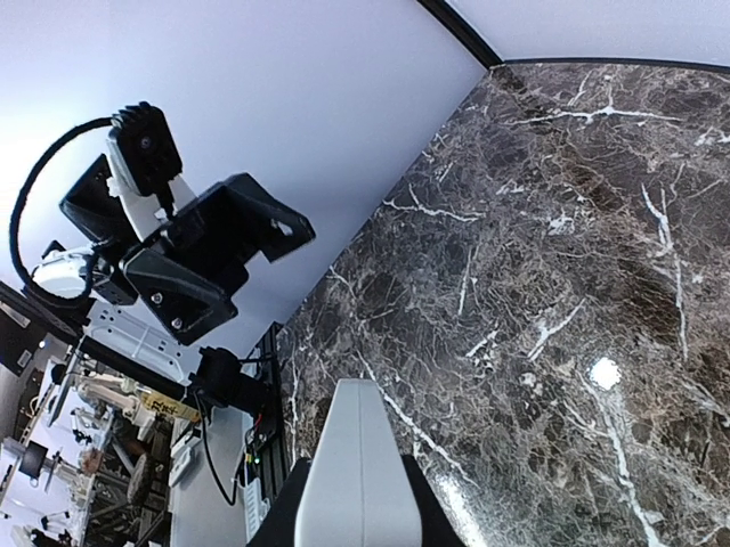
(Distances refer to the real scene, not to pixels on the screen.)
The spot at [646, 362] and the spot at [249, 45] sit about 0.718 m from each other.
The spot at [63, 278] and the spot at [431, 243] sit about 0.477 m from each other.
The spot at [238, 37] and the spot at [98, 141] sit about 0.325 m from each other.
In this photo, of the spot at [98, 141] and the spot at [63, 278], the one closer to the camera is the spot at [63, 278].
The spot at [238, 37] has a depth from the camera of 0.585 m.
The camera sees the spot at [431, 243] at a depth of 0.519 m.
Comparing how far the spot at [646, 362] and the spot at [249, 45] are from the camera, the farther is the spot at [249, 45].
